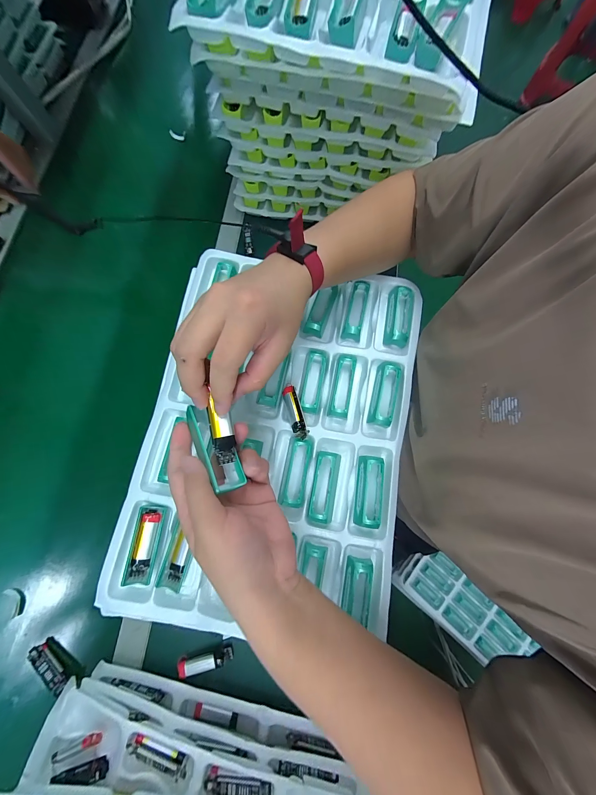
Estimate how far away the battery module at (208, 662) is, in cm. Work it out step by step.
Opposite edges: (177, 671), (233, 652)
Real span ≈ 7.6 cm
Apparent span = √((233 - 177)² + (671 - 652)²) = 59 px
Focal length ≈ 280 px
Distance = focal length · real span / apparent span = 280 · 7.6 / 59 = 36.1 cm
